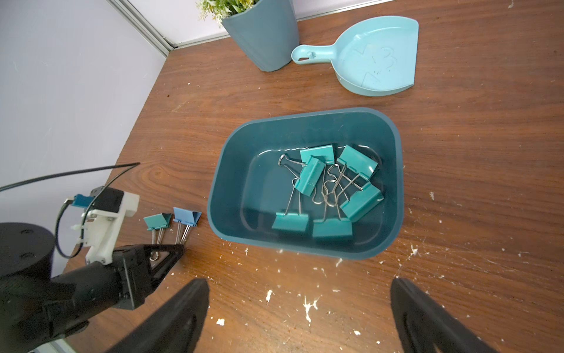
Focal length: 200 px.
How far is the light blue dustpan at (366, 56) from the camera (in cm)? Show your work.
Actual size ~ 20.5 cm
Edges: (291, 56), (416, 56)
Size in pixels = 416 - 291 = 125 px
Depth = focal length * actual size / size in pixels = 200 * 20.5 / 125 = 32.8 cm
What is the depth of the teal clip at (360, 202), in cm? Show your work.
Actual size ~ 5.1 cm
Edges: (346, 215), (377, 188)
Size in pixels = sqrt((377 - 346)**2 + (215 - 188)**2) = 41 px
Depth = focal length * actual size / size in pixels = 200 * 5.1 / 41 = 24.9 cm
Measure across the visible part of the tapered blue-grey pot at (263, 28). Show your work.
Actual size ~ 11.5 cm
Edges: (241, 49), (296, 20)
Size in pixels = sqrt((296 - 241)**2 + (49 - 20)**2) = 62 px
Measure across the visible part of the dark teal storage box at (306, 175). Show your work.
Actual size ~ 25.1 cm
Edges: (218, 163), (403, 190)
Size in pixels = sqrt((403 - 218)**2 + (190 - 163)**2) = 187 px
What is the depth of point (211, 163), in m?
0.408
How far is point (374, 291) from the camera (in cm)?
23.5
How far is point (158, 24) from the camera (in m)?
0.590
